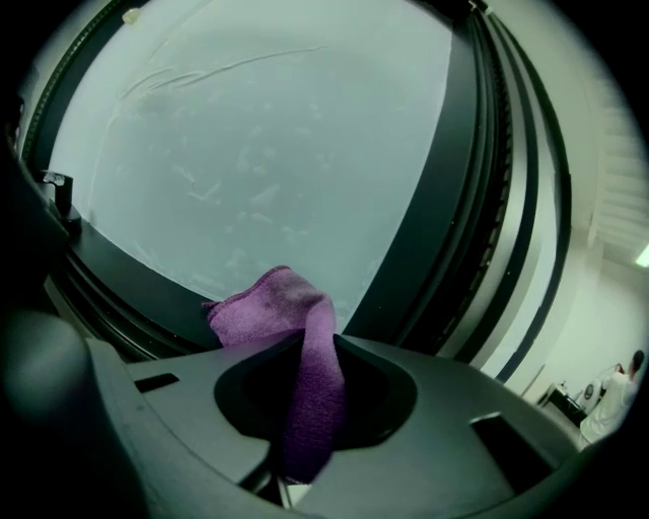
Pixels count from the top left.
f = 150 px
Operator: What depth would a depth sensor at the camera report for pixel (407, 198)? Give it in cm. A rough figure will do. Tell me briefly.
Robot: 14 cm from the camera.
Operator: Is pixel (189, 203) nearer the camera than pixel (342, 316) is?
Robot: Yes.
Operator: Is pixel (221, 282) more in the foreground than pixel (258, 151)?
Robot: No.
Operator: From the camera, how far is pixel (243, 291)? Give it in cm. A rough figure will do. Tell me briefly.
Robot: 13 cm, roughly.
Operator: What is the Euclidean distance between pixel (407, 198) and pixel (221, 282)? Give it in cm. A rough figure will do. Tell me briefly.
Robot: Around 20 cm, point to point.
